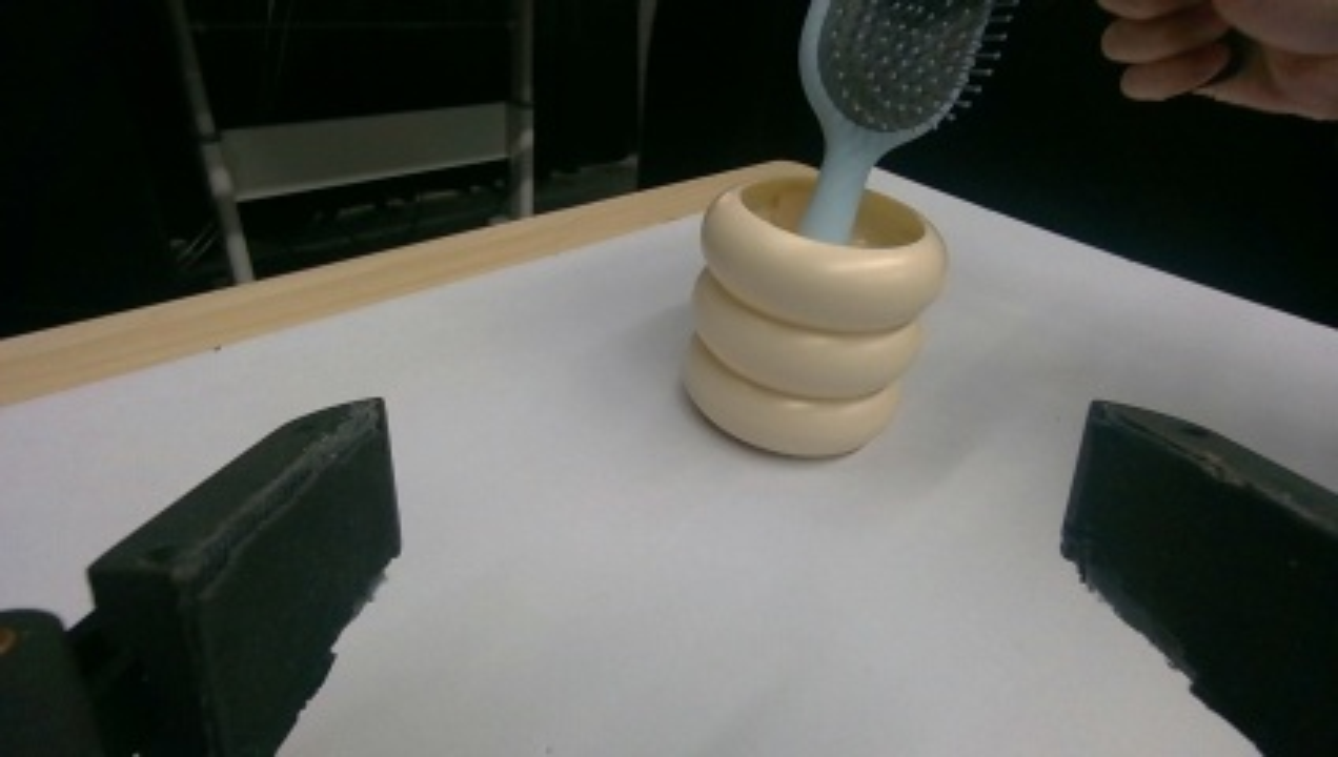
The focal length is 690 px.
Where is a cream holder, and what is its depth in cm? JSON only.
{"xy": [809, 307], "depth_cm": 25.8}
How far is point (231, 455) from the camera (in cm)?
26.7
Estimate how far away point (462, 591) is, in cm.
23.0
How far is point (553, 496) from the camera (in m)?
0.270
